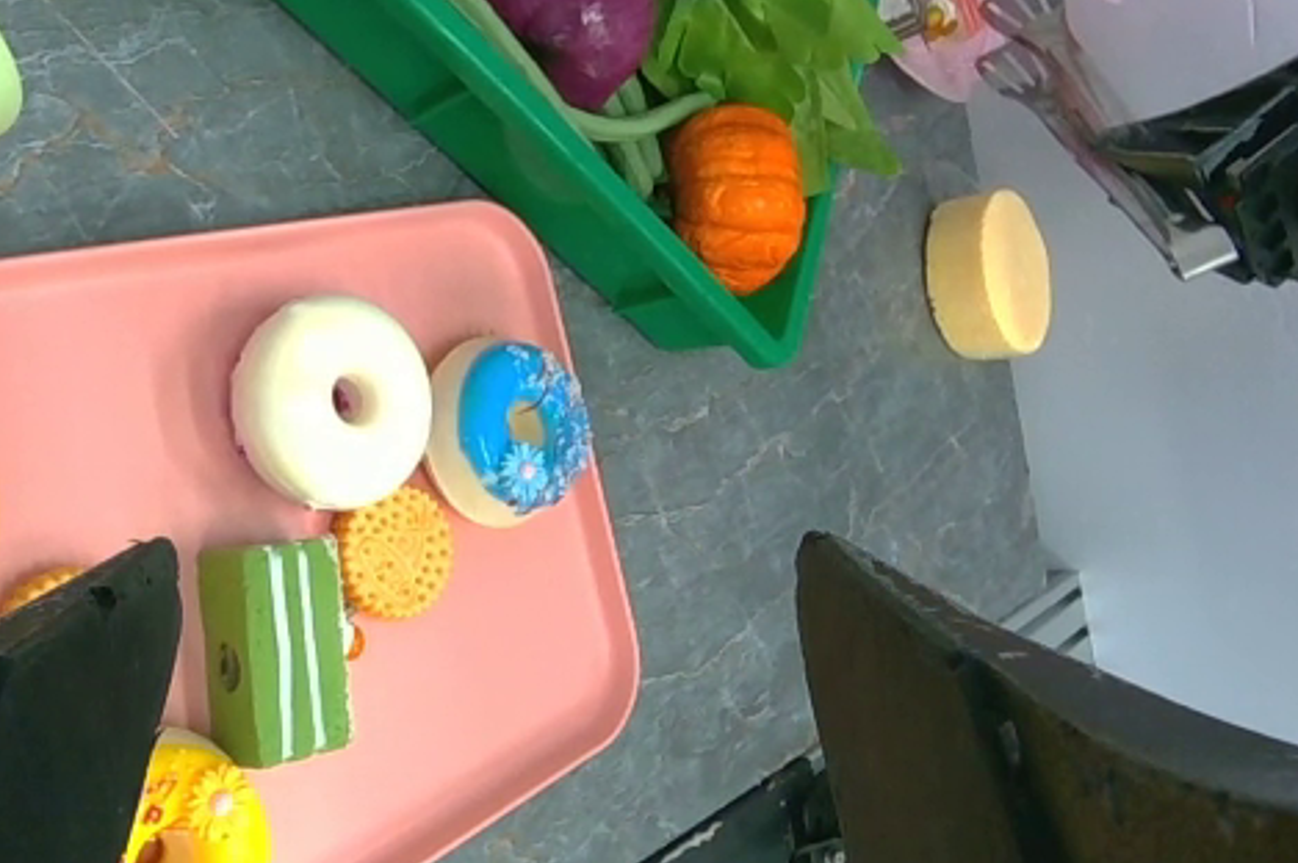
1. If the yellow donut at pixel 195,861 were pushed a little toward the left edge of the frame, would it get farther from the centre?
Yes
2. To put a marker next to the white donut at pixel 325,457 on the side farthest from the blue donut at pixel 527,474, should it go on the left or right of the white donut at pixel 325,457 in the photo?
Left
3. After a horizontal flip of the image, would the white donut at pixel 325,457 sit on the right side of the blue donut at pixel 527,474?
Yes
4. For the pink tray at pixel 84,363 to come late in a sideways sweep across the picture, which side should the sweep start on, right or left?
Right
